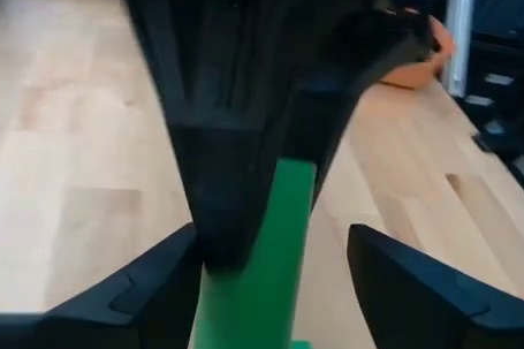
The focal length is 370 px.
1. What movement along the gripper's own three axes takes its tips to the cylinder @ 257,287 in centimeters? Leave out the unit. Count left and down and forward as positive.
(+0.6, +0.4, -1.4)
